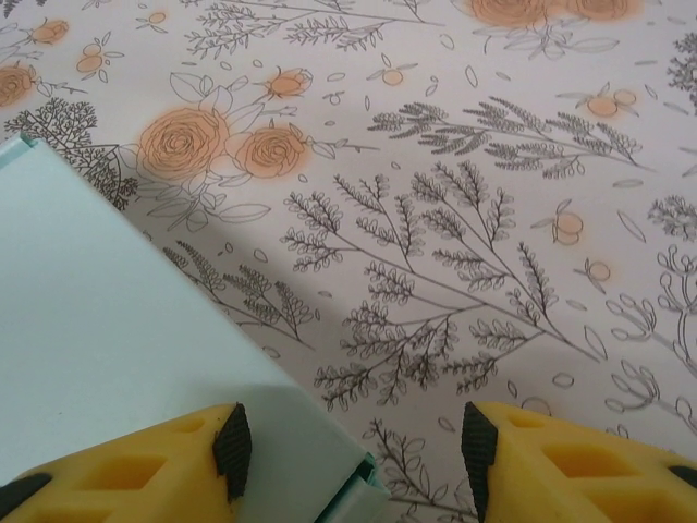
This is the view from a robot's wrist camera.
Input: Please report the distance between the lens and pixel (x=463, y=130). Roughly is fine. Don't use digits.
Output: eighteen centimetres
Input: Estimate depth: pixel (x=551, y=307). Roughly is fine. Don't use digits.
Output: fourteen centimetres
Input: Is it more than 8 centimetres from the camera to pixel (x=489, y=223)?
Output: yes
Input: Between pixel (x=291, y=317) and pixel (x=158, y=198), what's closest to the camera?
Output: pixel (x=291, y=317)
Input: How far does pixel (x=450, y=157) lie from the point of view of this shot? Roughly is fine. Don't use digits.
Output: seventeen centimetres
